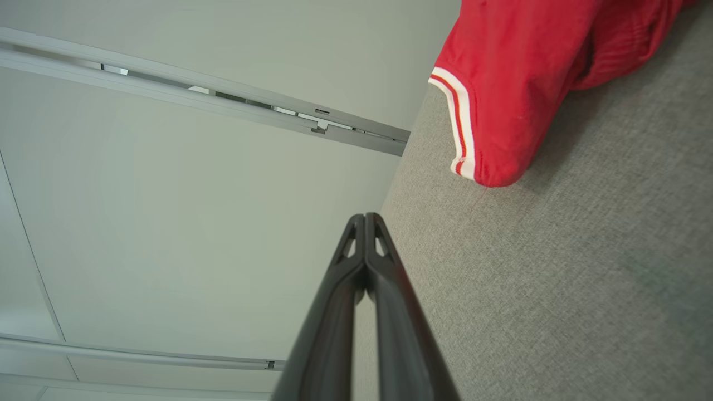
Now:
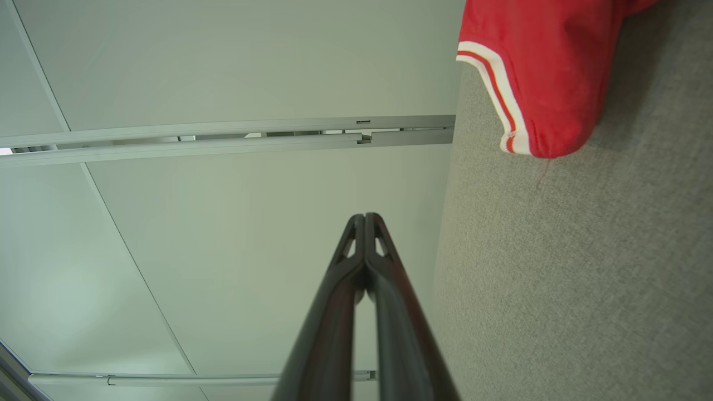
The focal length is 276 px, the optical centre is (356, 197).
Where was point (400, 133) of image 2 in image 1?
[353, 133]
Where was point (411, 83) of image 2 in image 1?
[376, 89]
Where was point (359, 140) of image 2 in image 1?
[313, 128]
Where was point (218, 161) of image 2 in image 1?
[151, 108]
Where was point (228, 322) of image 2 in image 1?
[119, 289]
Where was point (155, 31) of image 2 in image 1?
out of view
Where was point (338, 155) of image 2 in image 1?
[289, 137]
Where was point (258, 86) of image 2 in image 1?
[220, 41]
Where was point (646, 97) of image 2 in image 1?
[568, 157]
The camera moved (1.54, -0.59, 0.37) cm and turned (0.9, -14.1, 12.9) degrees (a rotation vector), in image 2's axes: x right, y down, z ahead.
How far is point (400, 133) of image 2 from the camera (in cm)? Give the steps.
In image 1: (353, 133)
Lens distortion: small
With the camera's turn undone = (353, 133) rotated by (-0.9, 14.1, -12.9) degrees = (407, 131)
Parallax in x = 407 - 400 = 7 px, too small to triangulate
Depth by eye ~ 50.2 cm
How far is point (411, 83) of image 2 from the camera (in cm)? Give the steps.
In image 1: (376, 89)
Lens distortion: small
With the camera's turn undone = (376, 89) rotated by (-0.9, 14.1, -12.9) degrees = (420, 80)
Parallax in x = 420 - 411 = 9 px, too small to triangulate
Depth by eye ~ 46.3 cm
